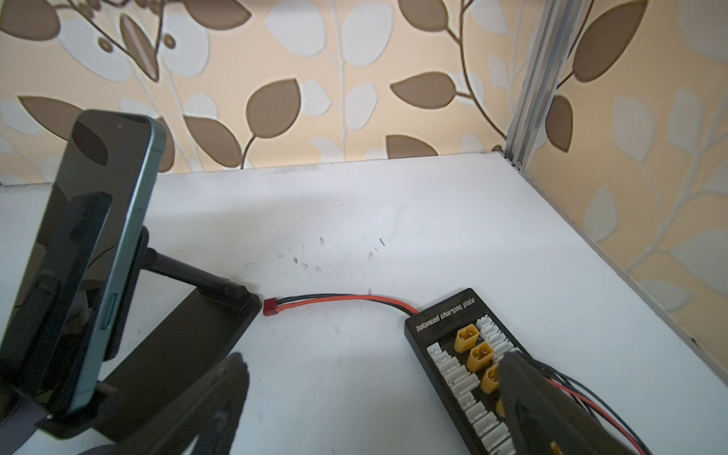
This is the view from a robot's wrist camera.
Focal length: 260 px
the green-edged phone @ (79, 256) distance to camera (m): 0.13
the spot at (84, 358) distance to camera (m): 0.12
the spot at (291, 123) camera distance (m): 0.44
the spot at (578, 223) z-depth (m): 0.36
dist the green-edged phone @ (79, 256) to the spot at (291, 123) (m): 0.36
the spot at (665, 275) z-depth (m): 0.26
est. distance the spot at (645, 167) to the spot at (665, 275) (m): 0.11
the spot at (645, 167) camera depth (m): 0.27
